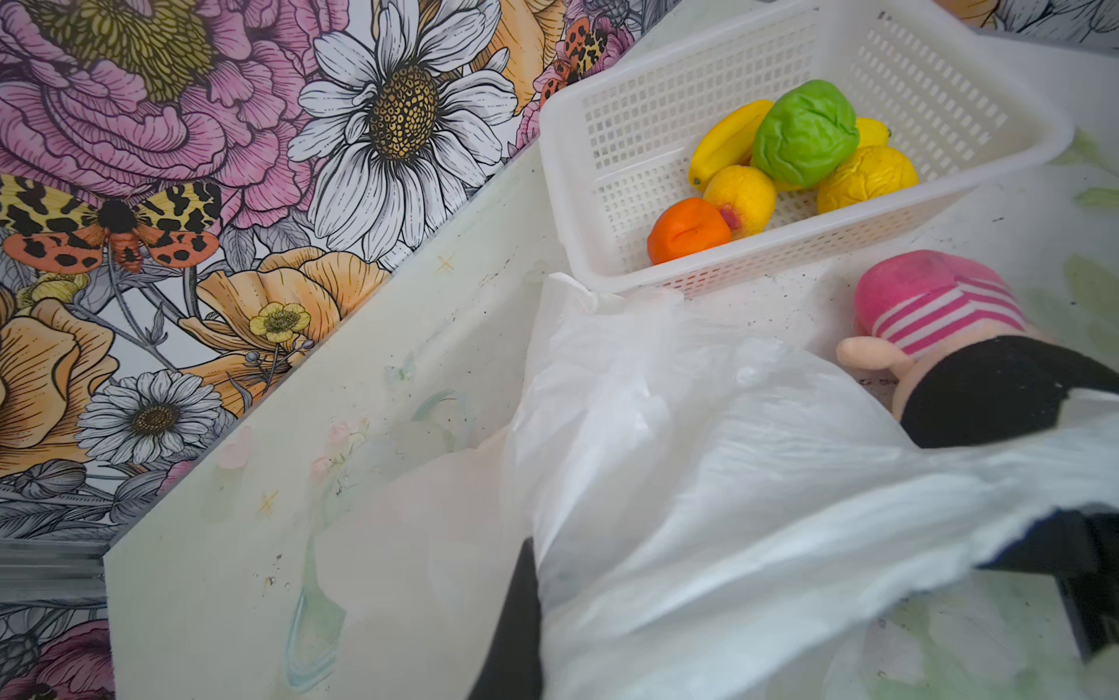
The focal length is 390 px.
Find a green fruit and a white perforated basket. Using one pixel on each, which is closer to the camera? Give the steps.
Green fruit: at (806, 139), depth ≈ 32.0 cm
White perforated basket: at (623, 127), depth ≈ 46.0 cm
Compare the depths: 32.0 < 46.0
Closer: green fruit
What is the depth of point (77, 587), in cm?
47.6
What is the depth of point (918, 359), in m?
0.277
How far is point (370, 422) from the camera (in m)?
0.450
